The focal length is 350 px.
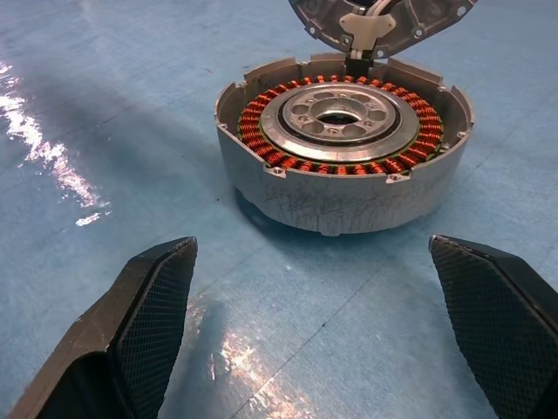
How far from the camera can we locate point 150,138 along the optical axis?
0.19m

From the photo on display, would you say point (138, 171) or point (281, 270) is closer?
point (281, 270)

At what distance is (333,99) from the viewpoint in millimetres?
145

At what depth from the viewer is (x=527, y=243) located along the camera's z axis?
0.13 meters

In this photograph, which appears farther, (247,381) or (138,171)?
(138,171)

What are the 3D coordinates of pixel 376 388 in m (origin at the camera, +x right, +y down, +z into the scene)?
(0.028, 0.050, 0.096)

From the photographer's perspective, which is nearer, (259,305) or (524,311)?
(524,311)

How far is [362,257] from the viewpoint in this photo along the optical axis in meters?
0.13

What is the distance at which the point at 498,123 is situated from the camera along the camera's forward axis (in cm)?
17.8

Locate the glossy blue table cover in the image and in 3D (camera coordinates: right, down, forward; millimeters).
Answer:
(52, 139), at (-127, -40, 193)

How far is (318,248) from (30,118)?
7.88 inches

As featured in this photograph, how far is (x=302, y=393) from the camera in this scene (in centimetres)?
9.6

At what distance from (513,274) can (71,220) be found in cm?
15.9

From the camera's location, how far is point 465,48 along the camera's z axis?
0.24 meters

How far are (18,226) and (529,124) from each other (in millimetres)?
249

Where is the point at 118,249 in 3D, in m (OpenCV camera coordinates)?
(-0.062, 0.015, 0.135)

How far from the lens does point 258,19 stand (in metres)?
0.30

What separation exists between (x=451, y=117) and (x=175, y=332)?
0.414 feet
